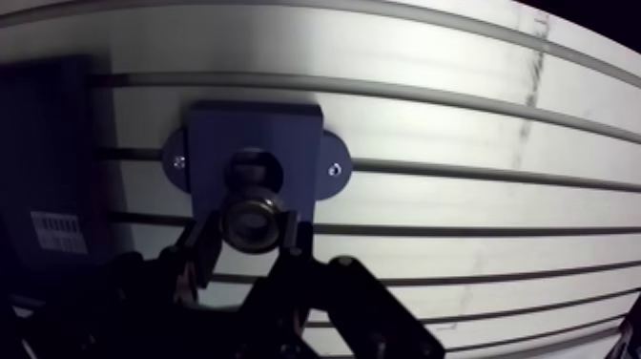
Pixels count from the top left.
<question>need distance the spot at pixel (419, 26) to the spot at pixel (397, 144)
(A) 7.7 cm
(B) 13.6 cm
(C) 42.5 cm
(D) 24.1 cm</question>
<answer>(A)</answer>
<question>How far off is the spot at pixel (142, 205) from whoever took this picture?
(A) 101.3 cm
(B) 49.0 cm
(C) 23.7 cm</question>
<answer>(C)</answer>
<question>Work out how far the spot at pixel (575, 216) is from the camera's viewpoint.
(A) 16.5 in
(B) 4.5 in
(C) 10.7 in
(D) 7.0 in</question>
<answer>(C)</answer>
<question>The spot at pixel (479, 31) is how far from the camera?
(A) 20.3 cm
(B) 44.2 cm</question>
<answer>(A)</answer>
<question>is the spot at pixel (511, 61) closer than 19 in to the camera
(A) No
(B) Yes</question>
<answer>(B)</answer>
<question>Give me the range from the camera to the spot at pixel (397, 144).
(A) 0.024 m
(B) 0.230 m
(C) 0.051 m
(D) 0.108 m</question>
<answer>(B)</answer>
